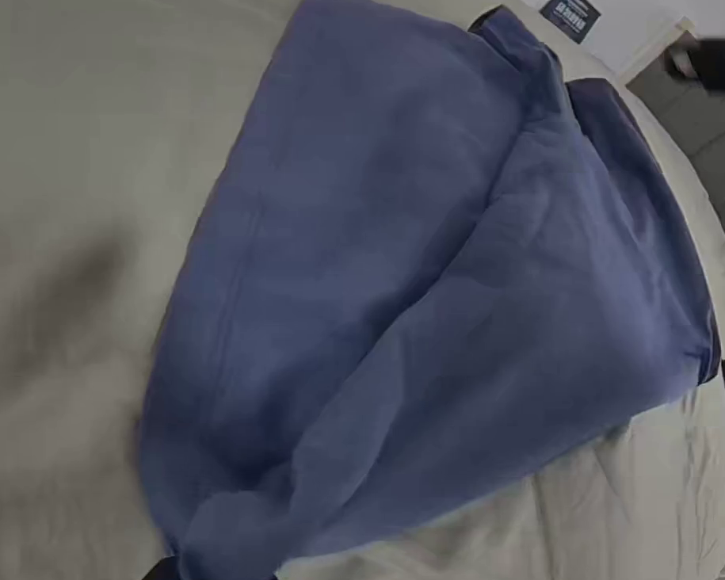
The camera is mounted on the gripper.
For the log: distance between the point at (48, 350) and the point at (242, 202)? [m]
0.089 m
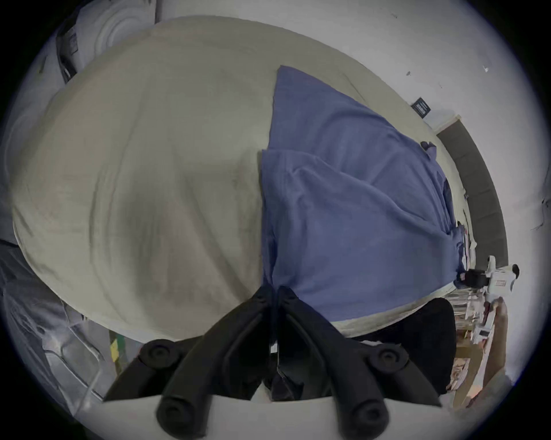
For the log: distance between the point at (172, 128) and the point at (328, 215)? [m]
0.181 m
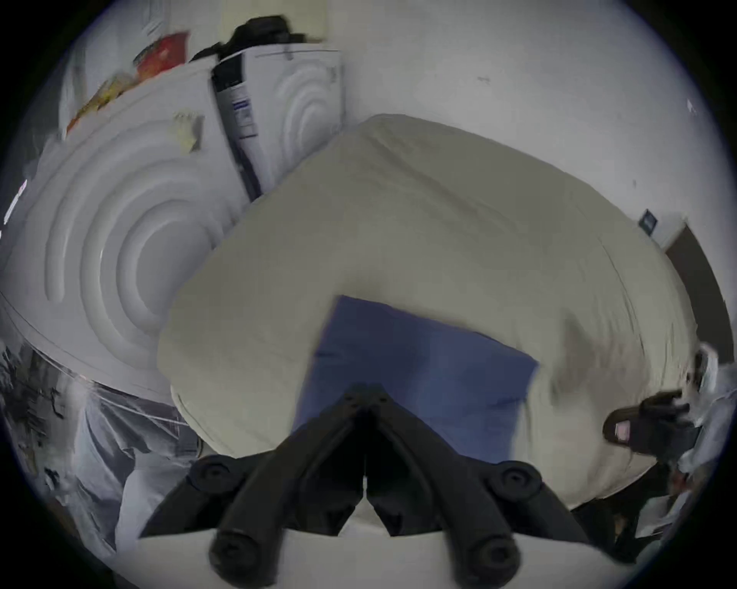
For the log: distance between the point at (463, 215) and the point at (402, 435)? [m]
0.395 m
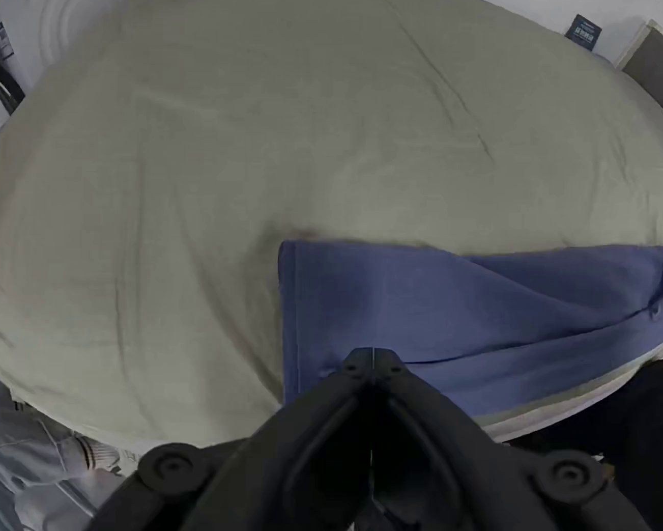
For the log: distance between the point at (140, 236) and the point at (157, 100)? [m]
0.195 m
